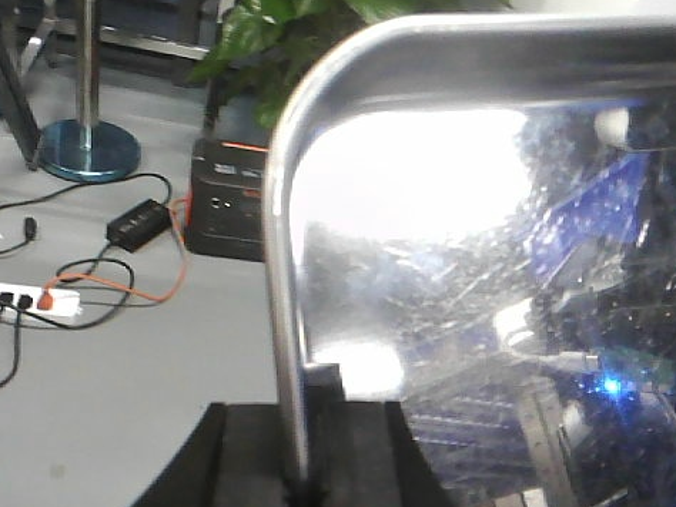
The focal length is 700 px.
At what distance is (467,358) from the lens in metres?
0.179

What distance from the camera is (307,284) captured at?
162 millimetres

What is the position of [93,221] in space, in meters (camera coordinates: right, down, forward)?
(-0.624, -0.082, 1.765)

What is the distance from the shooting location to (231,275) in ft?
5.674

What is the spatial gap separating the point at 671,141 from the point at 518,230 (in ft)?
0.180

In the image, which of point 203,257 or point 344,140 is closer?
point 344,140

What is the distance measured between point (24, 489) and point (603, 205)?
1238mm

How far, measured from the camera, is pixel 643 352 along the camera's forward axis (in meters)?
0.203

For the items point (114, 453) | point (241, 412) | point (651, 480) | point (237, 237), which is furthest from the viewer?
point (237, 237)

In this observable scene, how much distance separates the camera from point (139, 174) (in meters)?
1.966

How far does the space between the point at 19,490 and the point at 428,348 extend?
4.005ft

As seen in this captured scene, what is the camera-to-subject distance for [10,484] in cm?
118.9

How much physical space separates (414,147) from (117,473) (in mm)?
1232

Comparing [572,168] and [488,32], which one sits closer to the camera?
[488,32]

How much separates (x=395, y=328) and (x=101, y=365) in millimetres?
1371

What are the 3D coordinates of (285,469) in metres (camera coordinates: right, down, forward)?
(-0.008, 0.031, 0.103)

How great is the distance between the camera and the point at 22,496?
1.180 metres

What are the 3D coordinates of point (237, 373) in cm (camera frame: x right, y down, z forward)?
(-21.5, 25.7, 149.5)

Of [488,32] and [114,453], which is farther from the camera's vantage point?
[114,453]

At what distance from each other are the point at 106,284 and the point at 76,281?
0.221 ft

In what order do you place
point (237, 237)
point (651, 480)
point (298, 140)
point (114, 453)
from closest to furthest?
point (298, 140) → point (651, 480) → point (114, 453) → point (237, 237)

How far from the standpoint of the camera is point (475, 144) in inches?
7.12

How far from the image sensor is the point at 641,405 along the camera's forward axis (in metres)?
0.202
